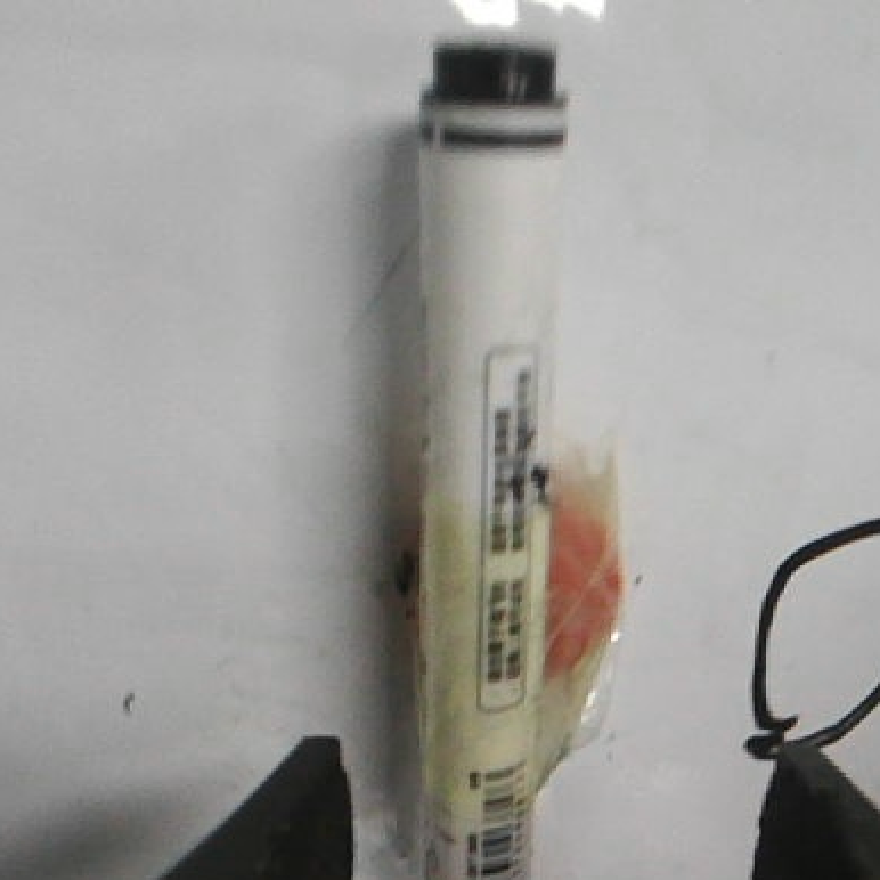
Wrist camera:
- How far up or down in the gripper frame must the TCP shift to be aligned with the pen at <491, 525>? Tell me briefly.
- It's 23 millimetres up in the gripper's frame.
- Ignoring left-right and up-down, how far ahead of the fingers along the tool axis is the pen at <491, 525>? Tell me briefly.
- Roughly 24 millimetres ahead of the tips.
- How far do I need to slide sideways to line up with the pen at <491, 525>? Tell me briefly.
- Maybe 8 millimetres to the left.
